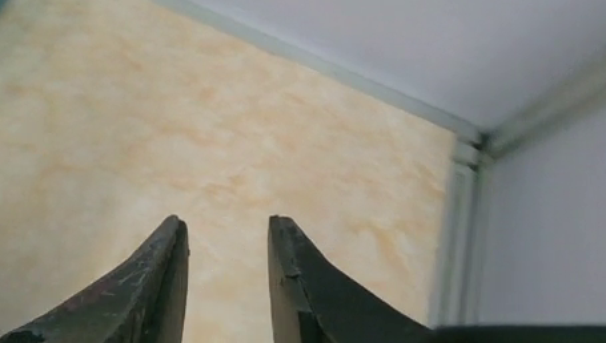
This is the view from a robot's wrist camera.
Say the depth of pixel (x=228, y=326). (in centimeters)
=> ~50.8cm
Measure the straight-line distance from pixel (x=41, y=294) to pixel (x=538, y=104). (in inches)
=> ~21.2in
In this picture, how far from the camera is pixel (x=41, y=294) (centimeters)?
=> ~46.1cm
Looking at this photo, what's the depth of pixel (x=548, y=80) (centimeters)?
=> ~62.9cm
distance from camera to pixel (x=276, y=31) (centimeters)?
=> ~64.3cm
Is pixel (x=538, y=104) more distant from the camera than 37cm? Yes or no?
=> yes
